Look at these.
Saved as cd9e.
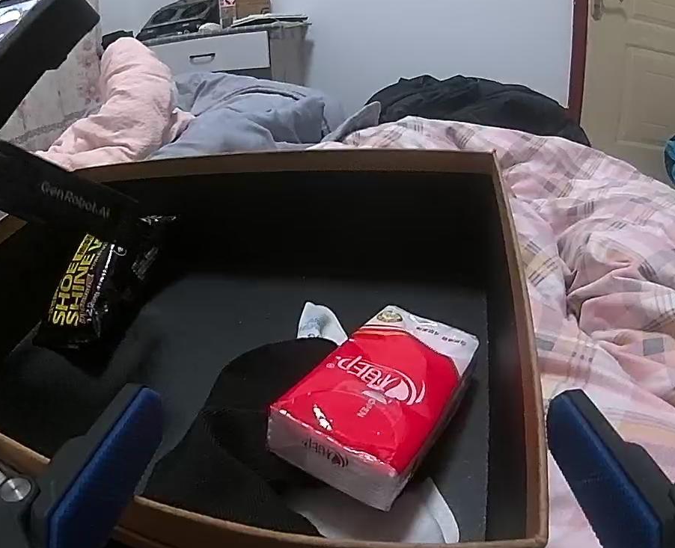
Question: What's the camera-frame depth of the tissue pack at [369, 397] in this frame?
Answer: 6.8 in

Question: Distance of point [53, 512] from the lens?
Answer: 2.7 in

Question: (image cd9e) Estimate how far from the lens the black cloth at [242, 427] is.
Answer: 7.2 in

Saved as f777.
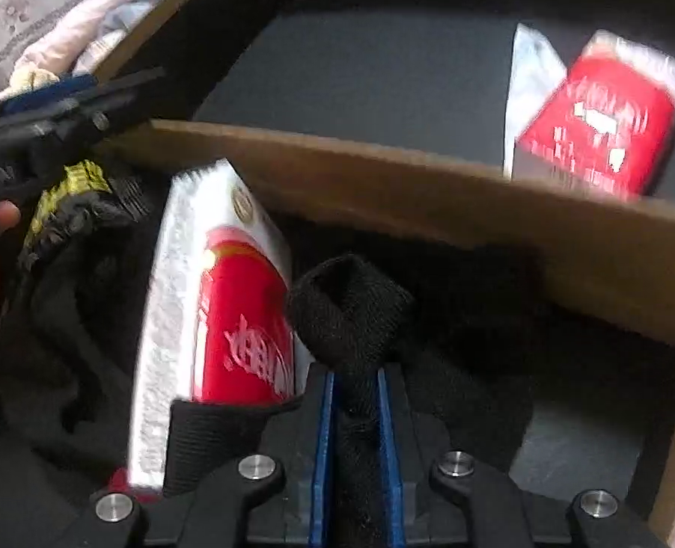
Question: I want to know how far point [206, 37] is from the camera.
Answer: 11.6 in

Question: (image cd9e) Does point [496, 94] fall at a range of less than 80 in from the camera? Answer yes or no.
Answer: yes

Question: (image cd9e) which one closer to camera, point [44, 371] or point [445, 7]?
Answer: point [44, 371]

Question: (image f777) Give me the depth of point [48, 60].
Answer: 17.6 in

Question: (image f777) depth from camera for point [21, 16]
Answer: 37.2 in

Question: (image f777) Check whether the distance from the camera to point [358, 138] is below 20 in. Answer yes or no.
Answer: yes

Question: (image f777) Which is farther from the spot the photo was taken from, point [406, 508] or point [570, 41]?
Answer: point [570, 41]

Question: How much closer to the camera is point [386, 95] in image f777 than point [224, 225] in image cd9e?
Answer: 4.5 in

